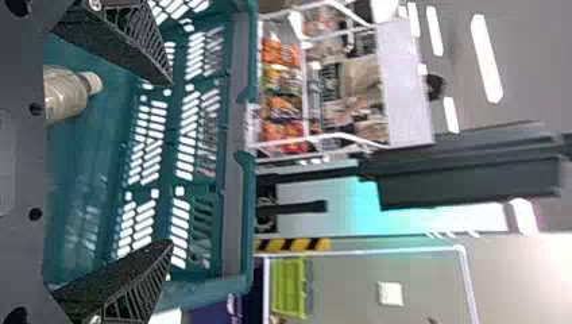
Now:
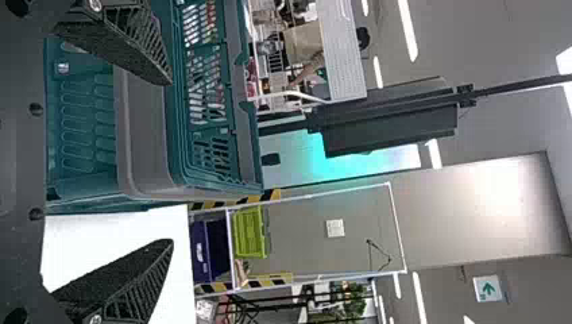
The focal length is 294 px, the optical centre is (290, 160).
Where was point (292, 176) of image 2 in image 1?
[343, 225]
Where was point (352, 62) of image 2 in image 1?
[418, 103]
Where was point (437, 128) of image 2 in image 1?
[531, 186]
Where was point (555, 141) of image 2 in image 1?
out of view
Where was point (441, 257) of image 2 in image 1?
out of view
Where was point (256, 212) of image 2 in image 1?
[298, 264]
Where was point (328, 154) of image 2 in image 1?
[384, 207]
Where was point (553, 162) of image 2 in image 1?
out of view
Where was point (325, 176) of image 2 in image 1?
[382, 229]
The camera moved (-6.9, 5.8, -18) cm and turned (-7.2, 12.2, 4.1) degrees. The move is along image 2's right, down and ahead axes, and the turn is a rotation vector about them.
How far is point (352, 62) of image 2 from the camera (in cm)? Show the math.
Same point in image 1: (418, 103)
Lens distortion: small
Corrected for the turn = (418, 103) rotated by (7.2, -12.2, -4.1) degrees = (346, 62)
Disparity in x = 346 - 352 = -6 px, too small to triangulate
Depth by eye ≈ 163.4 cm
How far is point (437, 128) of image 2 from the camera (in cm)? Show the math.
Same point in image 1: (531, 186)
Lens distortion: small
Corrected for the turn = (531, 186) rotated by (7.2, -12.2, -4.1) degrees = (441, 135)
Disparity in y = 135 - 128 = 7 px, too small to triangulate
Depth by eye ≈ 155.2 cm
